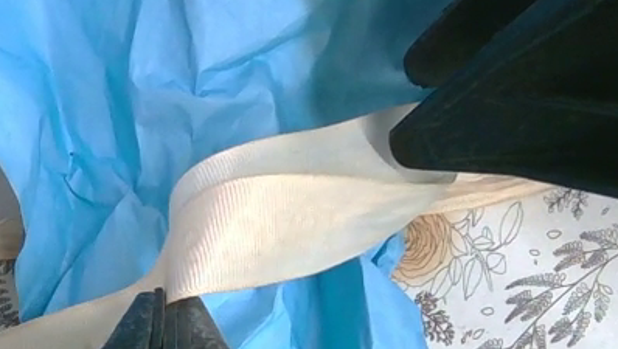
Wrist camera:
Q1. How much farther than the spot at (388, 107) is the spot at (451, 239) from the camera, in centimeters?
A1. 8.8

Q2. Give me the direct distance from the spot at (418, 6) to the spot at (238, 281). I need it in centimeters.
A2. 10.9

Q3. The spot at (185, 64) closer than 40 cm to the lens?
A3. Yes

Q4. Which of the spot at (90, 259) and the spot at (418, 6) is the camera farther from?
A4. spot at (418, 6)

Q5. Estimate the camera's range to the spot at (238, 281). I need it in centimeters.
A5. 14.2

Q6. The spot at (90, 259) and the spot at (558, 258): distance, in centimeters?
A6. 20.4

